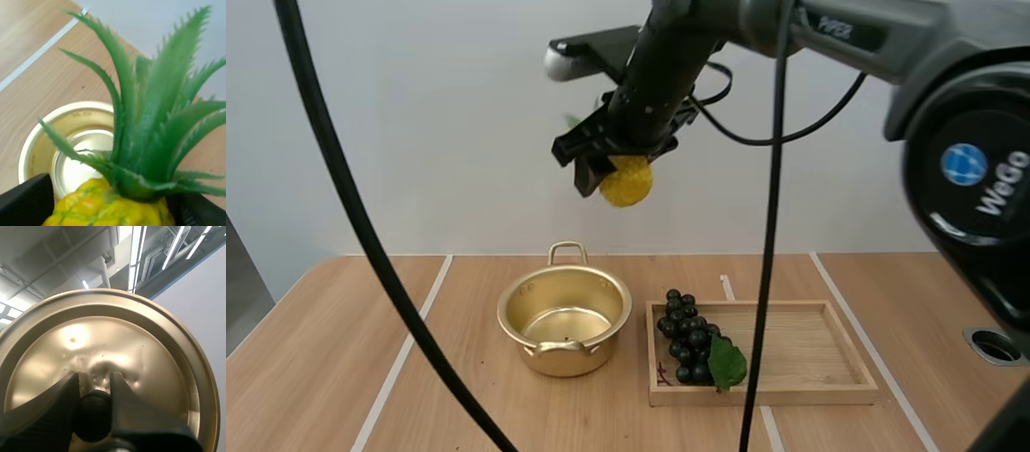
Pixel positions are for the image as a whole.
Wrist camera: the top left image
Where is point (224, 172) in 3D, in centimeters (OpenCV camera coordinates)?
(17.2, 9.2, 34.2)

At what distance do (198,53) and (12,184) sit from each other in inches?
13.00

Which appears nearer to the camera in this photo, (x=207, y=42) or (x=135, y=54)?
(x=207, y=42)

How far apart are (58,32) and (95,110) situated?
8.27 inches

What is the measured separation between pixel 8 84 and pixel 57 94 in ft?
0.283

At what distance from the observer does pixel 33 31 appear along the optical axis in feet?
1.477

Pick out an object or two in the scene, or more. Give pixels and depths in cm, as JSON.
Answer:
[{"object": "open pot", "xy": [75, 174], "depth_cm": 28.4}]

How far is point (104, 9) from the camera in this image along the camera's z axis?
414 millimetres

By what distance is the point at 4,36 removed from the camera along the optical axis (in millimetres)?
450

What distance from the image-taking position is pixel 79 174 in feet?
0.930

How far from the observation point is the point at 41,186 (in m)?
0.112

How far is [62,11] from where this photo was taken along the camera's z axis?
0.461 meters

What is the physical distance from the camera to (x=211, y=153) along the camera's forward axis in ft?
1.160

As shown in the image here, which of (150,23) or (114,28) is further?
(114,28)

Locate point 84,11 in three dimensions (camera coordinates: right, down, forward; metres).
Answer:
(-0.053, -0.195, 0.458)

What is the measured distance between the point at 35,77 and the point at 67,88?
0.061 metres

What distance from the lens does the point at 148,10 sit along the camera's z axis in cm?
32.1

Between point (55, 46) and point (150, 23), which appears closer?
point (150, 23)
